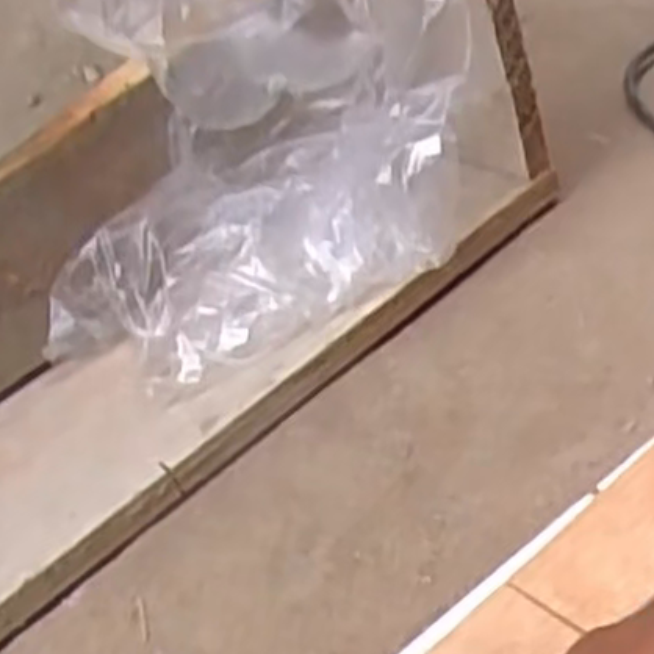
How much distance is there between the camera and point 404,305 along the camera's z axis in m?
0.636

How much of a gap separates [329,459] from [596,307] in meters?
0.163

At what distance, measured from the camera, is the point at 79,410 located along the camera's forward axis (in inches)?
25.24

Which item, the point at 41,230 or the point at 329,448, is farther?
the point at 41,230

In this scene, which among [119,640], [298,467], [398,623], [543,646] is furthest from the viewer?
[298,467]

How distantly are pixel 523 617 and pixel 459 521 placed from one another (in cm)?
8.1

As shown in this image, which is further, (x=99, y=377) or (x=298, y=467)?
(x=99, y=377)

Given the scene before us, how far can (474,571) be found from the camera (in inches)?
18.49

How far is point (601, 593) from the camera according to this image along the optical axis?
42.6 centimetres

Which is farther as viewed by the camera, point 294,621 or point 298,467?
point 298,467

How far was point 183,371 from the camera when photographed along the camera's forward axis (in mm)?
616

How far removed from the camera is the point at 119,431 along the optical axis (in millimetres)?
610

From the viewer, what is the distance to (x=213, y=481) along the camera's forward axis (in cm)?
58.3

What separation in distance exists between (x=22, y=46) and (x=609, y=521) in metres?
0.802

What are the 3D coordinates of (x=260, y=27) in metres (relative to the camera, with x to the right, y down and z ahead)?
(-0.034, -0.158, 0.616)

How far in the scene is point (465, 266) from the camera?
643 millimetres

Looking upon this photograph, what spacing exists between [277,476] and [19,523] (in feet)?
0.440

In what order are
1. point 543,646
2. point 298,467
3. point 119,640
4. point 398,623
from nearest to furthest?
point 543,646
point 398,623
point 119,640
point 298,467

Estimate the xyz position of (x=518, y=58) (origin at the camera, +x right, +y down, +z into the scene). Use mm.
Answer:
(105, -145, 618)

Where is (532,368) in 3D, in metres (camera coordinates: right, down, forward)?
(0.105, 0.021, 0.567)

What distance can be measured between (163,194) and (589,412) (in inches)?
11.59

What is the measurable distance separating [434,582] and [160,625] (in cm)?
13.2

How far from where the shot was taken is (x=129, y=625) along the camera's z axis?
52.0cm
